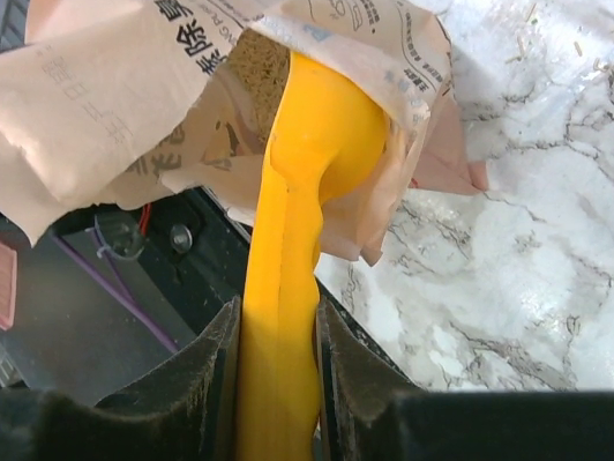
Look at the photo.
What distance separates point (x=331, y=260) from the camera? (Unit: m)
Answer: Approximately 0.388 meters.
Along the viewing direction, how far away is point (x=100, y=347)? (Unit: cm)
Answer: Approximately 58.2 centimeters.
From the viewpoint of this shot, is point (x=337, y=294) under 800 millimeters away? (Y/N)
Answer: Y.
